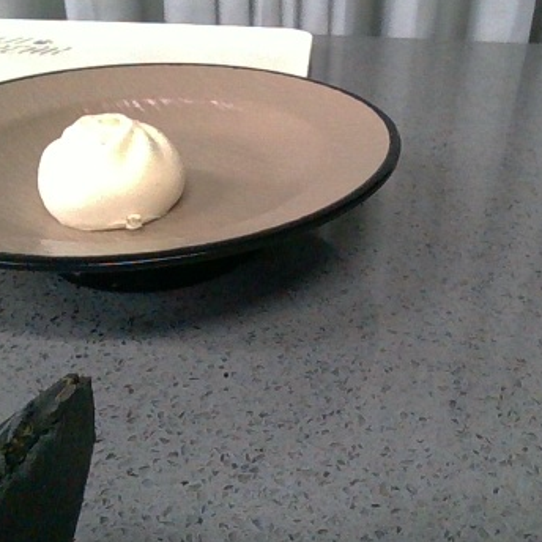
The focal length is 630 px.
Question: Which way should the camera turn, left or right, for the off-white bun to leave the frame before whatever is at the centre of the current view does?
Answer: right

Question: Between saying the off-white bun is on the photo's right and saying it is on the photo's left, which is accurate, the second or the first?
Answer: the second

